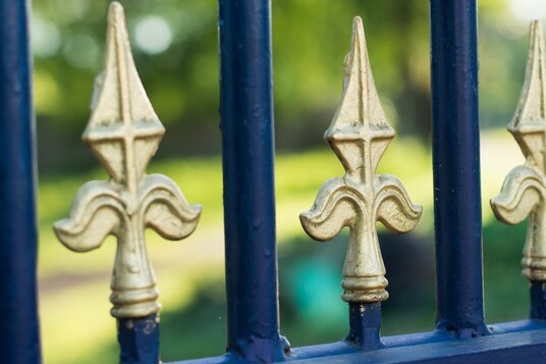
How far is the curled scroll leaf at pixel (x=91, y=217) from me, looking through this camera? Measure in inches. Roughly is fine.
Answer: 24 inches.
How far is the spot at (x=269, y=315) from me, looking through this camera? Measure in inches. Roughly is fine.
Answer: 25 inches.
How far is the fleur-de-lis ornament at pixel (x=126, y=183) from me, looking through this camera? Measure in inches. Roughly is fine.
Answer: 24 inches.
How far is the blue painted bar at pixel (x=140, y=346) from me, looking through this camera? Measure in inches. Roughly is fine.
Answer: 24 inches.
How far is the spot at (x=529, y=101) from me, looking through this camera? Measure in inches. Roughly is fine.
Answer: 28 inches.
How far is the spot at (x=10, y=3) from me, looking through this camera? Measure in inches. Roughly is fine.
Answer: 23 inches.
